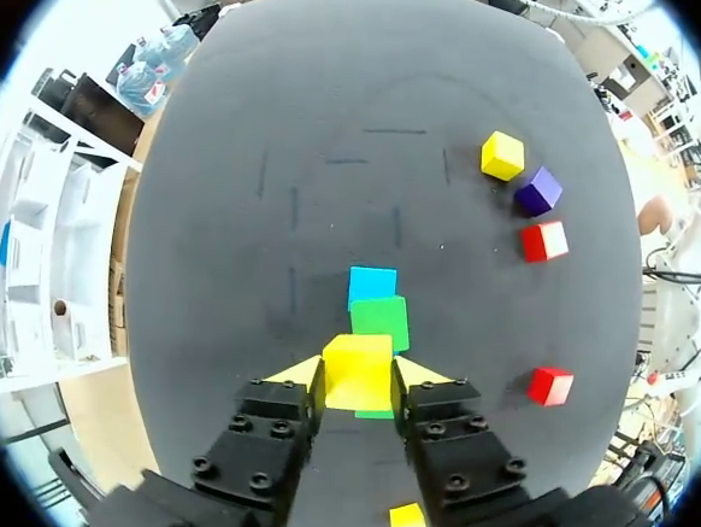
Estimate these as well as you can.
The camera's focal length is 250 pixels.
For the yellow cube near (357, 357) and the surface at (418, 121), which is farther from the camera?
The surface at (418, 121)
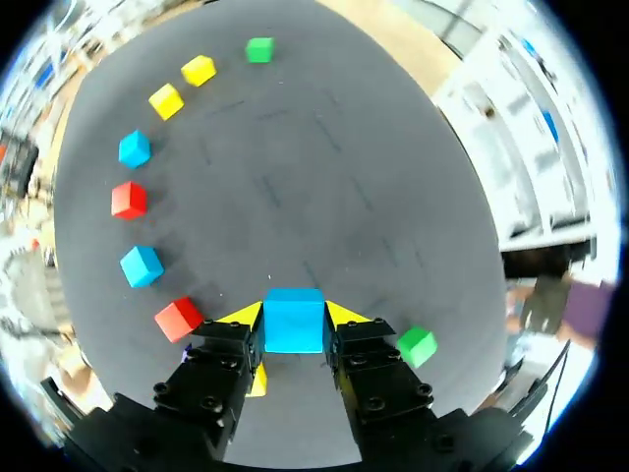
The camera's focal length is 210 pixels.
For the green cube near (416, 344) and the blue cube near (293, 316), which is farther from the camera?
The green cube
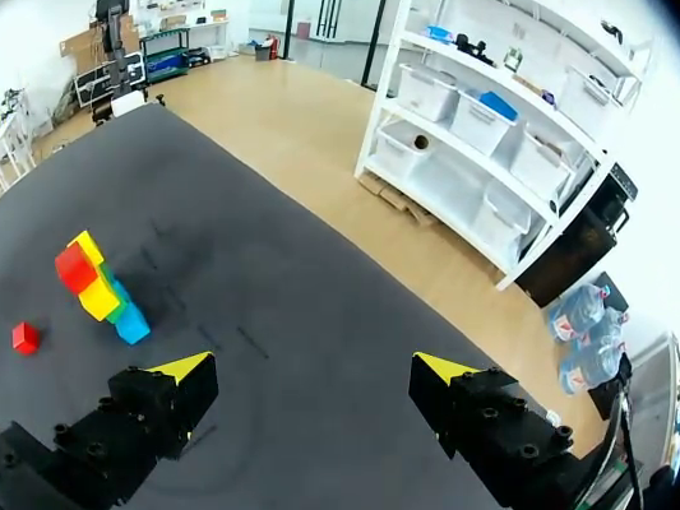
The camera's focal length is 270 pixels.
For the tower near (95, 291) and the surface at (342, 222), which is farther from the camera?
The surface at (342, 222)
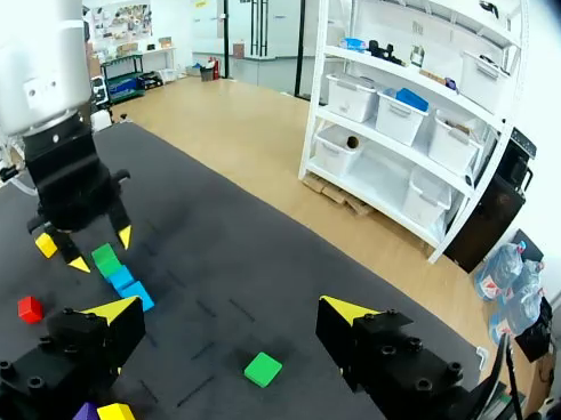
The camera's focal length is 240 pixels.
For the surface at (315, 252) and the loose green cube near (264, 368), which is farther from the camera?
The surface at (315, 252)
